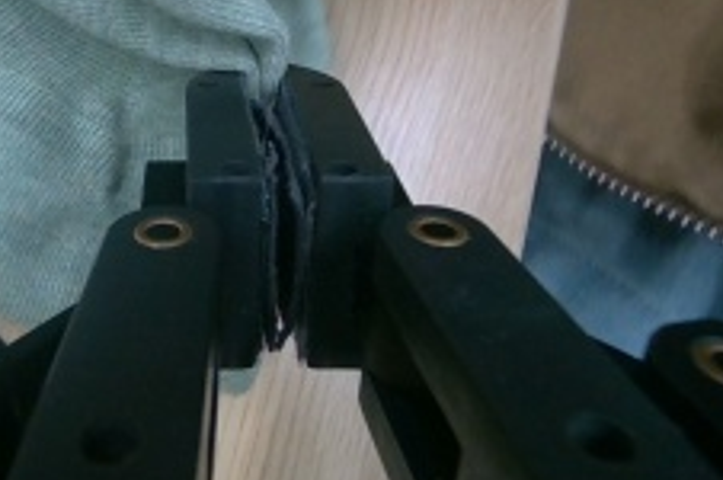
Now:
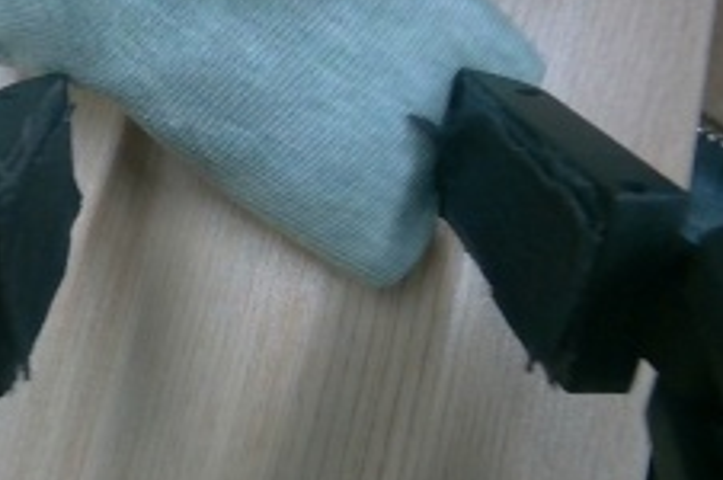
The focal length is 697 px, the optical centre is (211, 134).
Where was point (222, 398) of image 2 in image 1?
hidden
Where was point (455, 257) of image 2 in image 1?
hidden
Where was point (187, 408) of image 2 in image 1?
hidden
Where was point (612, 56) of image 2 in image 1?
[471, 117]
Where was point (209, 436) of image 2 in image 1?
hidden
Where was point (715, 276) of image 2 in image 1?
on the gripper
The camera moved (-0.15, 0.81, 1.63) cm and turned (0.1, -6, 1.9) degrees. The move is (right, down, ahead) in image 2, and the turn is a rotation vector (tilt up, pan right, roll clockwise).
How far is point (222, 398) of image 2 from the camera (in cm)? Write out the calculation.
Same point in image 1: hidden, so can't triangulate
Estimated depth ~ 10.8 cm
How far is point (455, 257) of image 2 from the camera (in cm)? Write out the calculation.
Same point in image 1: hidden, so can't triangulate
Estimated depth ~ 11.1 cm
